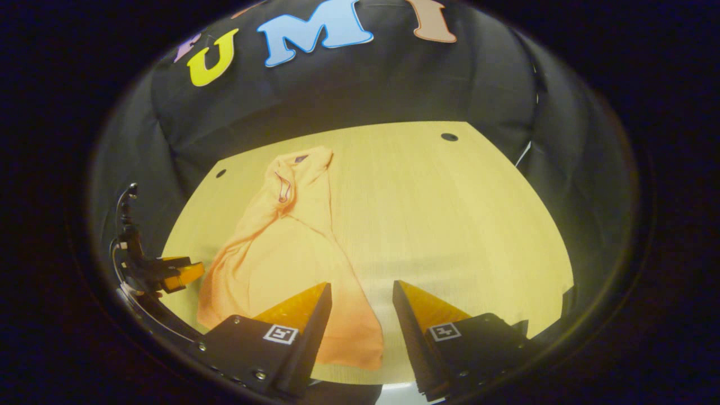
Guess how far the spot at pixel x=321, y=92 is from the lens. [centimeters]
Approximately 44.8 centimeters.
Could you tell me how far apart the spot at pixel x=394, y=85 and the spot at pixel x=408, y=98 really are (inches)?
About 2.7 inches, straight-line.
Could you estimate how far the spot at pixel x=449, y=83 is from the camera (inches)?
Maybe 15.5 inches.
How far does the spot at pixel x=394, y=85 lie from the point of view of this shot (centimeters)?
About 42.9 centimeters.
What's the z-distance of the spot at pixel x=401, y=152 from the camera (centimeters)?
About 42.0 centimeters from the camera.
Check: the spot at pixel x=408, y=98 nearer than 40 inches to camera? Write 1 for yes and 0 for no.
1
